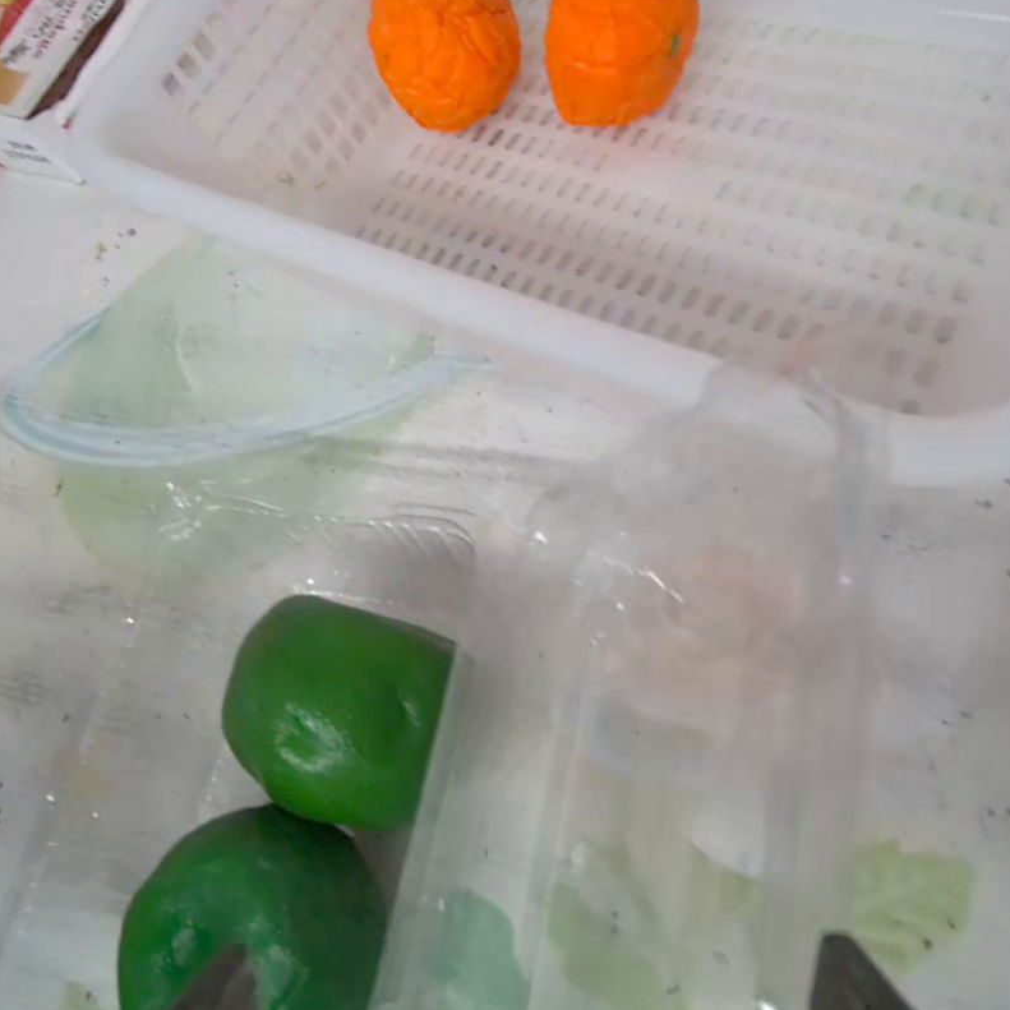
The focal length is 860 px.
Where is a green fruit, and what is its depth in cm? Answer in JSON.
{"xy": [263, 881], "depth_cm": 22.6}
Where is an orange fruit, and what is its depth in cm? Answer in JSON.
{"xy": [442, 14], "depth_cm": 35.3}
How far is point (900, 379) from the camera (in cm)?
28.7
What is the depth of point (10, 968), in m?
0.301
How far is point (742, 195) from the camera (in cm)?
33.7
